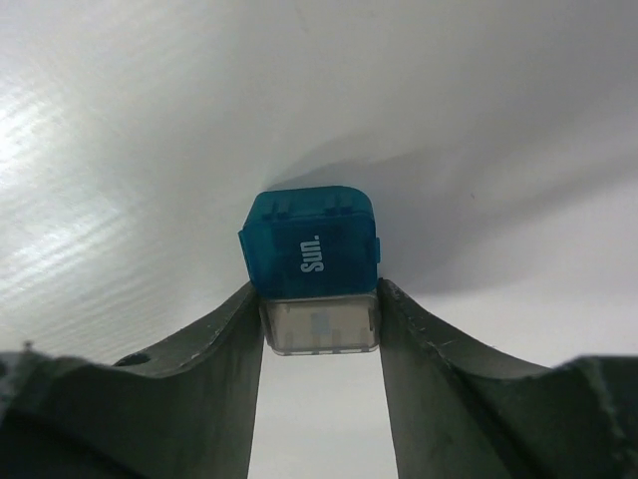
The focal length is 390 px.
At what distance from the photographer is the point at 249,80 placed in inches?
4.29

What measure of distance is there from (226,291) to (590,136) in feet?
0.435

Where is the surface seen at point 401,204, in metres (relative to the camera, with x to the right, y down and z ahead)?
(0.025, -0.012, 0.128)

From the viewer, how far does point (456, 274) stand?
0.143 metres

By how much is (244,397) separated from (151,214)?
0.071 metres

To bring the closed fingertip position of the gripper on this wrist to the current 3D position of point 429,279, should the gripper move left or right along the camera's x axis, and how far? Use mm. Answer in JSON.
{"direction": "right", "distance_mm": 40}

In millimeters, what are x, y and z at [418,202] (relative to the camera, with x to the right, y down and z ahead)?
(31, -13, 127)

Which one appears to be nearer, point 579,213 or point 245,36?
point 245,36

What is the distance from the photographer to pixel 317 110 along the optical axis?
0.370 ft

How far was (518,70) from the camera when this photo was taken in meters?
0.104

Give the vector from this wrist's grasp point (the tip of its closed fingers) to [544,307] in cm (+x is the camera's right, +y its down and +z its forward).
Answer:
(8.7, 0.9, 0.1)

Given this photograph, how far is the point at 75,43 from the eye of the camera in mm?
105

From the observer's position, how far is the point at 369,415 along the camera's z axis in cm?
19.4

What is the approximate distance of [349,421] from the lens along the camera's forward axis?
0.197m

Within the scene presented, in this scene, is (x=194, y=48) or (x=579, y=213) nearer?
(x=194, y=48)

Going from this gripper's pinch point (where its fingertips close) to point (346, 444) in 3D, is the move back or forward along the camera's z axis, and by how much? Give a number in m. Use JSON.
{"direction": "forward", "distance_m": 0.060}

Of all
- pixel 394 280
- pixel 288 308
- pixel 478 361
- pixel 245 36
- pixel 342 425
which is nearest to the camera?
pixel 478 361

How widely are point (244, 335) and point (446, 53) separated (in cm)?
9.2

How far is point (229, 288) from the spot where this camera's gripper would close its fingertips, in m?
0.035

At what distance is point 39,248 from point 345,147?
0.121 meters

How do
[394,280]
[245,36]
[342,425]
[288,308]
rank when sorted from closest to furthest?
1. [245,36]
2. [288,308]
3. [394,280]
4. [342,425]

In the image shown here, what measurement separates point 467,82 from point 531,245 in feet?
0.206

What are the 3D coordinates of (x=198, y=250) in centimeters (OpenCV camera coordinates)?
(-4.5, 0.3, 14.2)

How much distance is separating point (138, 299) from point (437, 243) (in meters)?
0.119

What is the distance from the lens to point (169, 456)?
0.062 meters

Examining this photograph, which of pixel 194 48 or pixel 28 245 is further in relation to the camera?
pixel 28 245

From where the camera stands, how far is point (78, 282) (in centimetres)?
15.3
